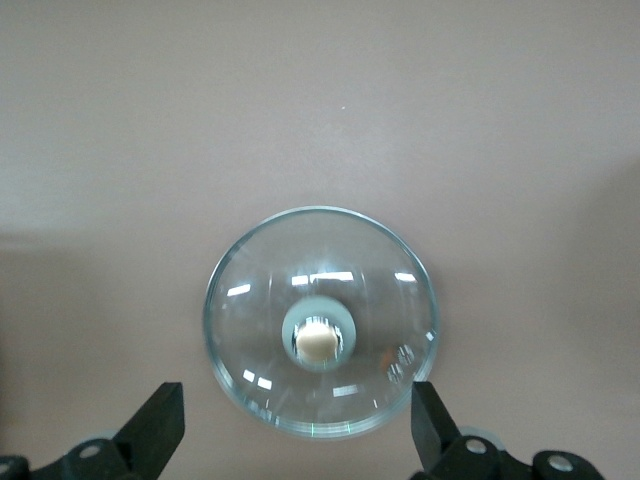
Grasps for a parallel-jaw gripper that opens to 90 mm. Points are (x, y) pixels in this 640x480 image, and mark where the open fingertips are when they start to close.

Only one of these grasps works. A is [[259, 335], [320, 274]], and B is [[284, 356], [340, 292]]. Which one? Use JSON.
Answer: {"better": "B", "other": "slips"}

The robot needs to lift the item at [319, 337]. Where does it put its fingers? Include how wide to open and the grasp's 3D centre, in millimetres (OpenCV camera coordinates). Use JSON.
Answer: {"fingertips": [[275, 325], [363, 338]], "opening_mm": 90, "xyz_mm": [-4, 89, 392]}

